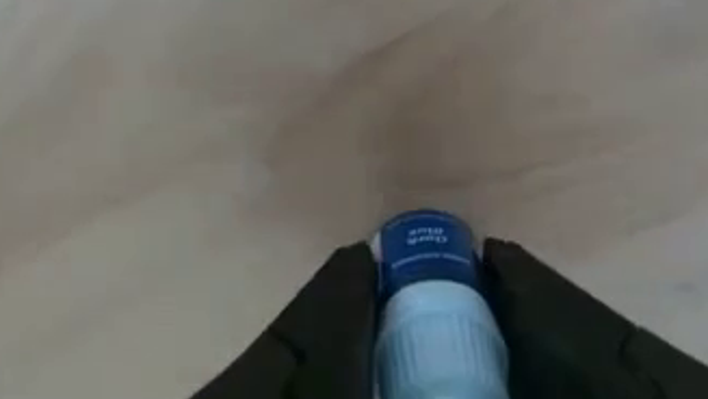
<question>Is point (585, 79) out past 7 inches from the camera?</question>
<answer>nope</answer>
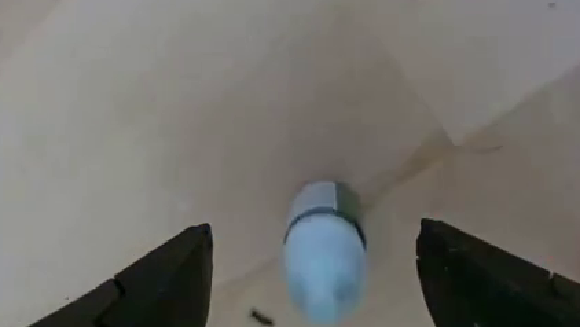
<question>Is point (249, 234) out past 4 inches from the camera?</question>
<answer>yep</answer>
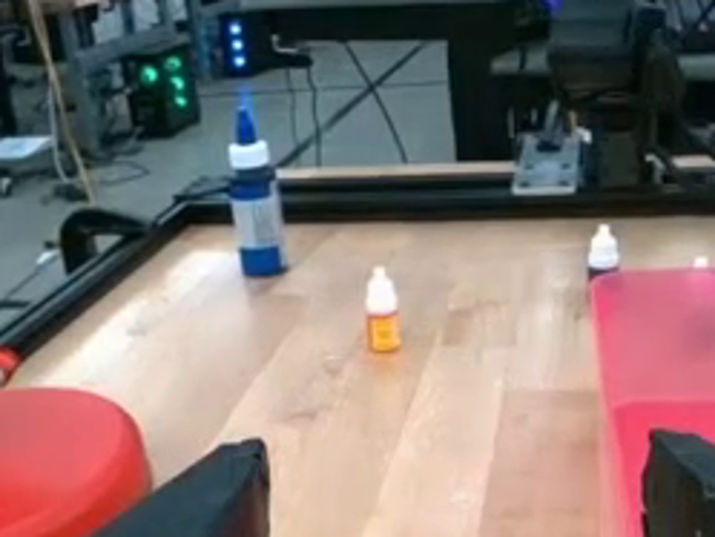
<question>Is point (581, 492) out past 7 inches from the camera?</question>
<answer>yep</answer>
